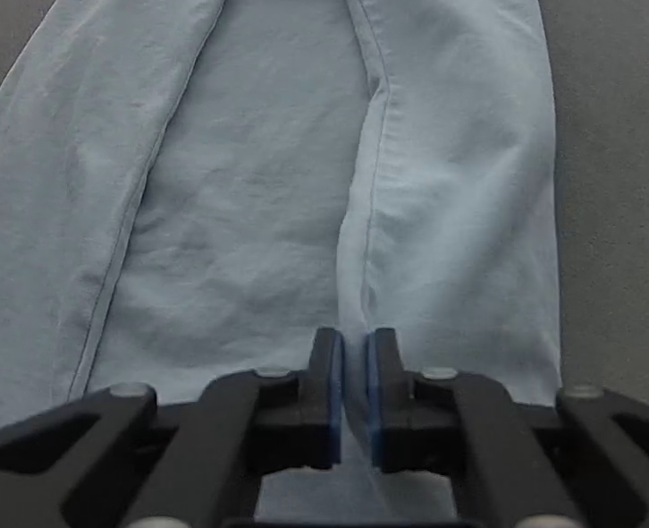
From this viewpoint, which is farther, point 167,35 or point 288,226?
point 167,35

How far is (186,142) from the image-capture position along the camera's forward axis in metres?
0.30

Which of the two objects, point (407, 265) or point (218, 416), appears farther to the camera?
point (407, 265)

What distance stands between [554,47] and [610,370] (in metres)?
0.17

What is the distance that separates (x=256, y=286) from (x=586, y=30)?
20.9cm

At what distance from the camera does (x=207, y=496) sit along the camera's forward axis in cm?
6.8

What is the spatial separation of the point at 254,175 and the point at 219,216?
0.03 meters

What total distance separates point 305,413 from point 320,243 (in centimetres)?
16.5

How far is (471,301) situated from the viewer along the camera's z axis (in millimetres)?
183

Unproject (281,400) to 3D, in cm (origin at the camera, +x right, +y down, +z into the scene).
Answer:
(-0.7, 2.1, 10.2)

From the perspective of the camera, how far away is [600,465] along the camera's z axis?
74mm

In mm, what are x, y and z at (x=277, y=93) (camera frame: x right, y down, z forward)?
(-23, -80, 308)

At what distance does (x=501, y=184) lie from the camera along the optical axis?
0.20m

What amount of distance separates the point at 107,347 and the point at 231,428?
184 mm

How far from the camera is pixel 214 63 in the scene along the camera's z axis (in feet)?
1.06

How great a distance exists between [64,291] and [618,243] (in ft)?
0.73

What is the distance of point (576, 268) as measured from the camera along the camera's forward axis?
24.3cm

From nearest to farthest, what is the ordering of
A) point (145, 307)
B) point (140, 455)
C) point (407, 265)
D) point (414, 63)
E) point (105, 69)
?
point (140, 455) < point (407, 265) < point (145, 307) < point (414, 63) < point (105, 69)

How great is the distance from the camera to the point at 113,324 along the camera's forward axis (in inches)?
10.11

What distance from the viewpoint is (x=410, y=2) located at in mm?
304

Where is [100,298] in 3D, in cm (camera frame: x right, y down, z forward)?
(-9.0, 1.5, 25.8)

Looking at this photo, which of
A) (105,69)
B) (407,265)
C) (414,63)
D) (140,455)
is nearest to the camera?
(140,455)

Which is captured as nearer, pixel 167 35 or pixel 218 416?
pixel 218 416
